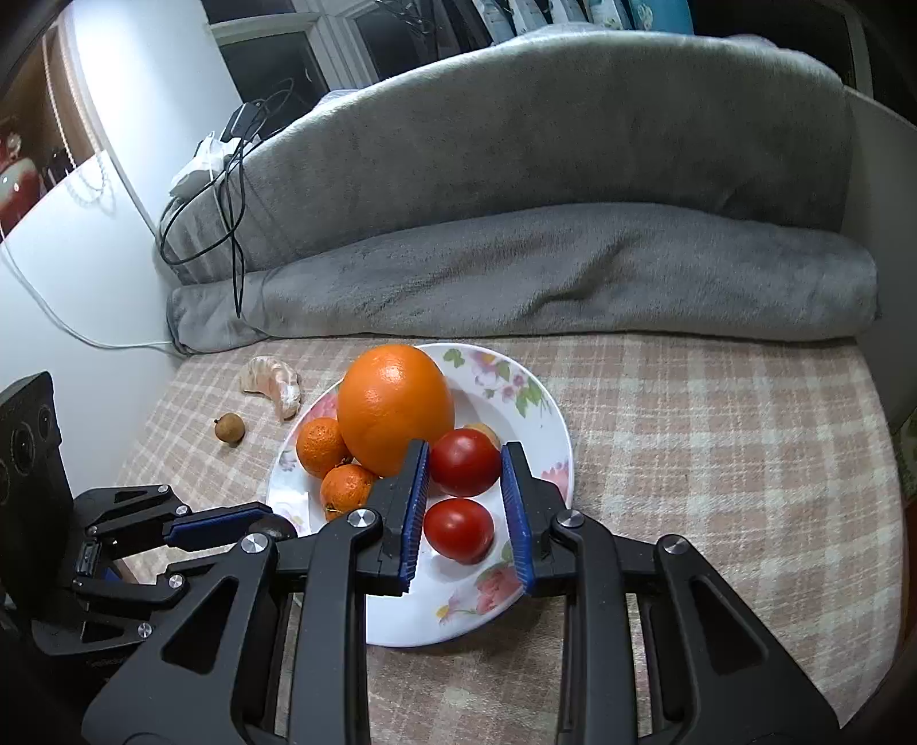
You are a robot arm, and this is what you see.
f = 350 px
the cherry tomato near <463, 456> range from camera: 11.4 cm
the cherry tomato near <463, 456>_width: 2.4 cm
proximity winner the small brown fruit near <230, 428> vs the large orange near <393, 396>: the large orange
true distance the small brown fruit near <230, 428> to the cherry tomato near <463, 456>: 26.3 cm
